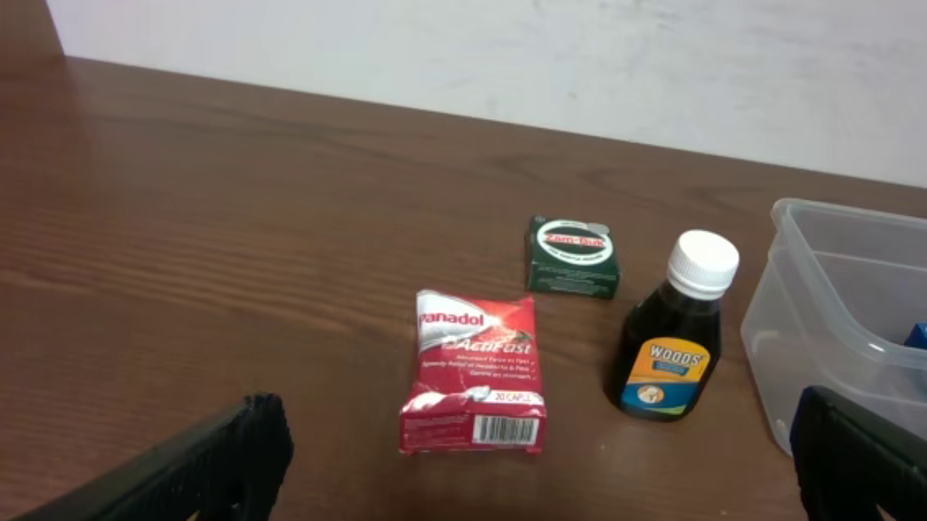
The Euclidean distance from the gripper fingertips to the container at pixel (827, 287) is 8.6 in.
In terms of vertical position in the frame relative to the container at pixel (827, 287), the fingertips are further down.
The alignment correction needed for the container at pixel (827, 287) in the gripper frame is 5.7 in right and 2.6 in down.
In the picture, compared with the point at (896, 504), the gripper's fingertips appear higher.
